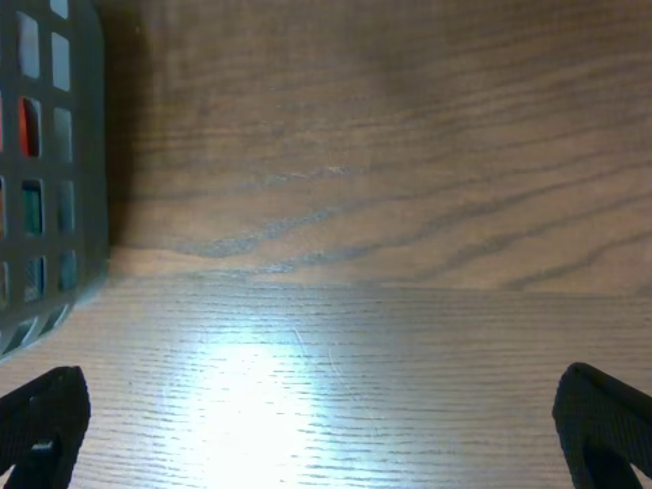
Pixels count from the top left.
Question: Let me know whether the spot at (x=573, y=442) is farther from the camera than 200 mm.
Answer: Nope

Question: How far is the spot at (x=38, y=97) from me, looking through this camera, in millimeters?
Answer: 199 mm

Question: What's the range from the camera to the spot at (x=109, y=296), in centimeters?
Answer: 27.9 cm

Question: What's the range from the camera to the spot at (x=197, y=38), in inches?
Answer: 10.0 in

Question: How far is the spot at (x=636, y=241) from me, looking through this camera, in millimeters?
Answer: 225 mm

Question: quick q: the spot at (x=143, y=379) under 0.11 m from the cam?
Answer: Nope

